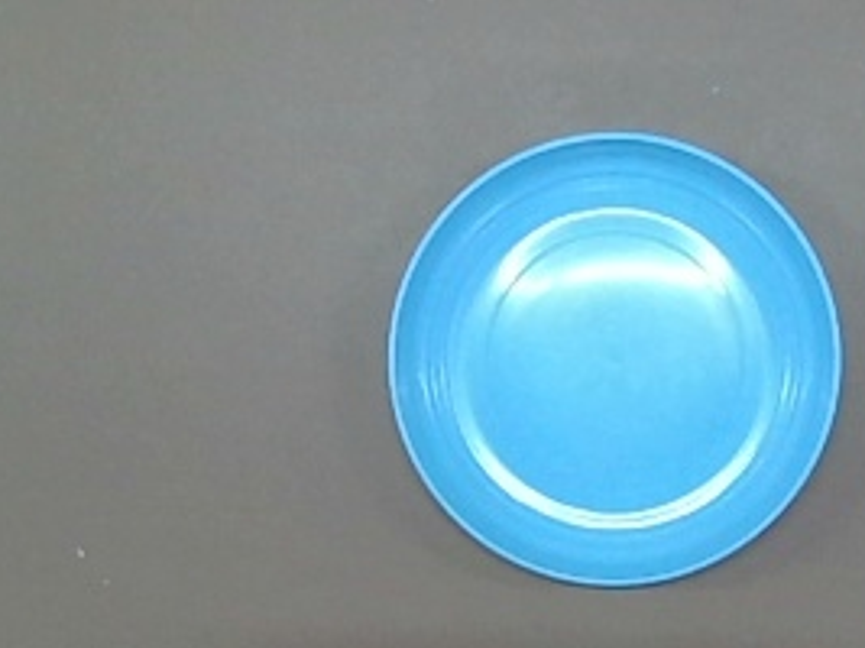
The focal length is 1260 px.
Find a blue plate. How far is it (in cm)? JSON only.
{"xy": [610, 319], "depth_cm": 56.3}
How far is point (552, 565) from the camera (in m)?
0.561
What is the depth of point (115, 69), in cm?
57.2
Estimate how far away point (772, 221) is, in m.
0.545
